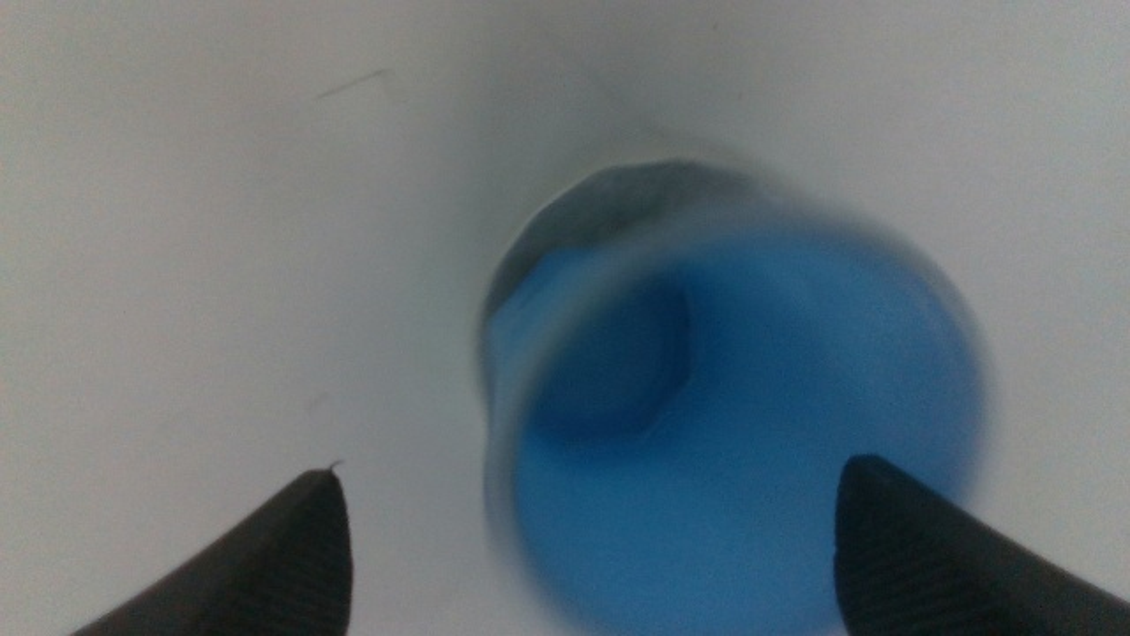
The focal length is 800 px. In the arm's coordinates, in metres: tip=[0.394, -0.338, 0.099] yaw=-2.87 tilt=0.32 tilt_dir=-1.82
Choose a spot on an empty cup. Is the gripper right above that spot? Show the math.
Empty cup: at (742, 424)
Spot straight below the gripper: (537, 411)
Gap right in the image ≈ 0.048 m
Gap up in the image ≈ -0.005 m
Image right, in the arm's axes = (cos(yaw), sin(yaw)) = (cos(-2.87), sin(-2.87)) = (-0.963, -0.268)
Image up, in the arm's axes = (-sin(yaw), cos(yaw)) = (0.268, -0.963)
Move = gap right · image right + gap up · image up = 0.048 · (-0.963, -0.268) + (-0.005) · (0.268, -0.963) = (-0.048, -0.008) m
Target = tip + move = (0.394, -0.338) + (-0.048, -0.008) = (0.346, -0.346) m
Distance to move = √((-0.048)² + (-0.008)²) = 0.049 m
Lined up (within 0.02 m)? 0.049 ≥ 0.02, so no
